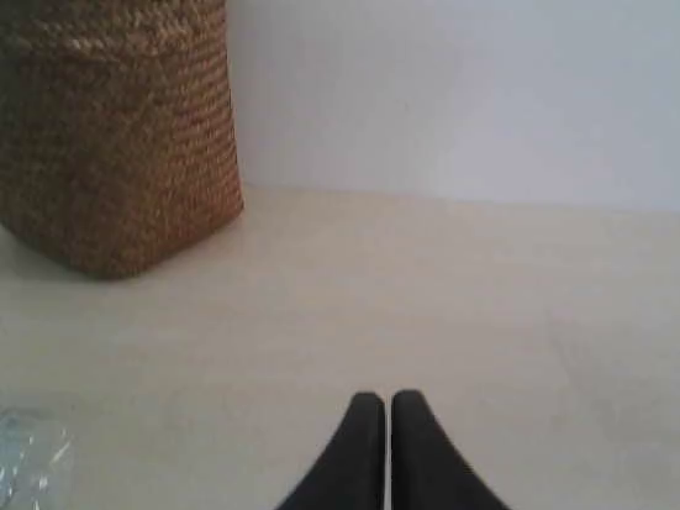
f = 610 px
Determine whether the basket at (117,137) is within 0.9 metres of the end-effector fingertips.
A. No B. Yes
B.
